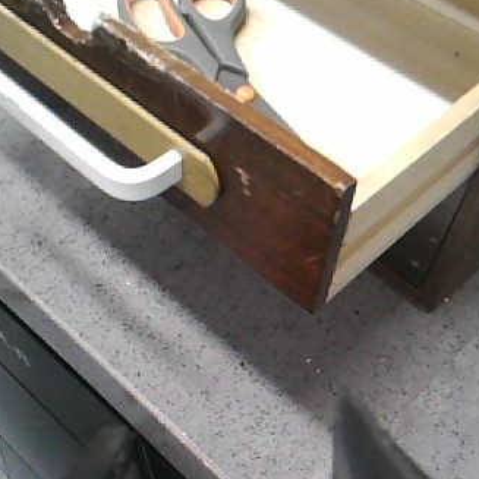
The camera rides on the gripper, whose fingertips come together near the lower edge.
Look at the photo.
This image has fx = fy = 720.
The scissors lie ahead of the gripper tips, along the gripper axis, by 12.9in.
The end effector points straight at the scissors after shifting 0.6in left and 2.1in up.
